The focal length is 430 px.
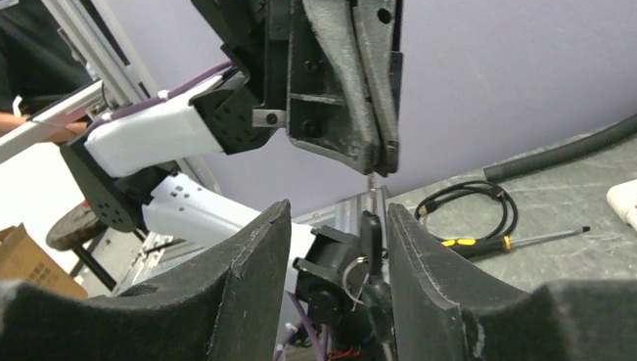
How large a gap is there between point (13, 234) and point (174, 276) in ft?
9.246

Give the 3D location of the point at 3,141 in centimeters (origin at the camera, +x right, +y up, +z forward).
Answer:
(-55.2, 7.0, 78.6)

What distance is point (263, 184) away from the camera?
0.796 meters

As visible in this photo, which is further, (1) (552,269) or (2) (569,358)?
(1) (552,269)

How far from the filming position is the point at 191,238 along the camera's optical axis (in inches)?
19.95

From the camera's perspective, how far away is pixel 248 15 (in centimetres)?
27.8

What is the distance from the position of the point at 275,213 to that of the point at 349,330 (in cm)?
39.9

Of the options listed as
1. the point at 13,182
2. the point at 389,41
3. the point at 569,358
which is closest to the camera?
the point at 569,358

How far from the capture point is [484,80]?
0.649 meters

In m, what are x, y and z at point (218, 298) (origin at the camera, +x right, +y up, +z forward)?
(-0.017, -0.020, 0.074)

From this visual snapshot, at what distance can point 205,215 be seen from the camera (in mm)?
488

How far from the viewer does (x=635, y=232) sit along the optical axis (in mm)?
474

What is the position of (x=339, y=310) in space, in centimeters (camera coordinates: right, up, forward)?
(2.2, -13.6, 45.1)

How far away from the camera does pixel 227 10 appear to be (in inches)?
11.09

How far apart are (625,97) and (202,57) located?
0.695m

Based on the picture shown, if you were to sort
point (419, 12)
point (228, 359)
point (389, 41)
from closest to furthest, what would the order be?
point (228, 359) < point (389, 41) < point (419, 12)

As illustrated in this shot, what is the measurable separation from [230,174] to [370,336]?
409 mm

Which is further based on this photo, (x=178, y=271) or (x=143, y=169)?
(x=143, y=169)

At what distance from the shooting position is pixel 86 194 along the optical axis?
491mm

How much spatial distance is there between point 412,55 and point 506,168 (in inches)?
9.07

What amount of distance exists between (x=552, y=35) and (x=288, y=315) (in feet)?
1.867

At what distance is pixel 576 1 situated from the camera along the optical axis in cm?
57.4
